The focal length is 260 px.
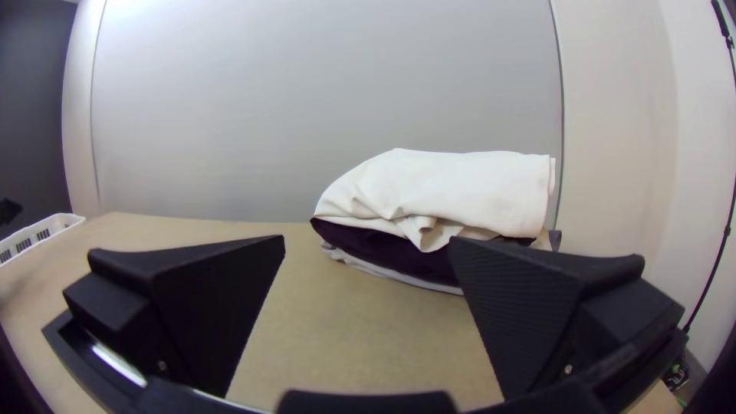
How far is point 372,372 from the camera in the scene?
0.624 ft

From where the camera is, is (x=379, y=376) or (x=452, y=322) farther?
(x=452, y=322)

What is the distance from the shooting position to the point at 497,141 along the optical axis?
0.647 m

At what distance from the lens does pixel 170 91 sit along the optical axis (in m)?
0.647

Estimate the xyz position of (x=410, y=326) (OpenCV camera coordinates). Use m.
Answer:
(0.046, 0.163, 0.250)

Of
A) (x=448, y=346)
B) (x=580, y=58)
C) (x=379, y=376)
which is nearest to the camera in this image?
(x=379, y=376)

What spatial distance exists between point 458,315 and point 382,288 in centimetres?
10.8

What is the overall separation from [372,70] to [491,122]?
0.342 metres

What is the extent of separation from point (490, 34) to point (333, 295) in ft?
2.341

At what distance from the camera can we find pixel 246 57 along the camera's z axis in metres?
0.624

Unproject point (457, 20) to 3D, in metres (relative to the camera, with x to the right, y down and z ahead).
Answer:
(0.236, -0.414, 0.584)

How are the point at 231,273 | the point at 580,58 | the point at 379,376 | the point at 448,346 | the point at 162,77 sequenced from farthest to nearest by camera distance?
the point at 162,77 → the point at 580,58 → the point at 448,346 → the point at 379,376 → the point at 231,273

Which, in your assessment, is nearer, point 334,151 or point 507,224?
point 507,224

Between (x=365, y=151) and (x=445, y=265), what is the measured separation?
430 millimetres

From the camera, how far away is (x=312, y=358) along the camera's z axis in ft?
0.677

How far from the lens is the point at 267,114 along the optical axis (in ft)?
2.148

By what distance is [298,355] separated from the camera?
0.687 feet

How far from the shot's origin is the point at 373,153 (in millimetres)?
666

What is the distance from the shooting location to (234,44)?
615 millimetres

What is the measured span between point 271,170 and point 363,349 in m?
0.564

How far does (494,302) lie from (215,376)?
0.089 meters

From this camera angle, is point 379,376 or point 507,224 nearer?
point 379,376

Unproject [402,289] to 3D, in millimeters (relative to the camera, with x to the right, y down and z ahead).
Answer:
(44, 149, 322)
